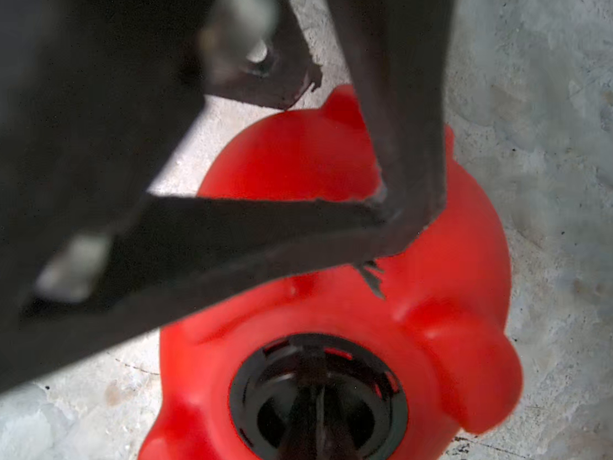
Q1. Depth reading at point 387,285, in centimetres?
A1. 8.3 cm

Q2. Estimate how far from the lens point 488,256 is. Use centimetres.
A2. 9.2 cm

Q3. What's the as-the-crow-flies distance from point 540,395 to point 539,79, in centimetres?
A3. 14.8 cm

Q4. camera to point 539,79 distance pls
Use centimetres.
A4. 17.2 cm

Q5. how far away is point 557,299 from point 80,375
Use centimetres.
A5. 24.6 cm

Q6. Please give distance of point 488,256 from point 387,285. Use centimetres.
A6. 2.9 cm

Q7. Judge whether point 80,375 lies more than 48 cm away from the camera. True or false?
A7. False

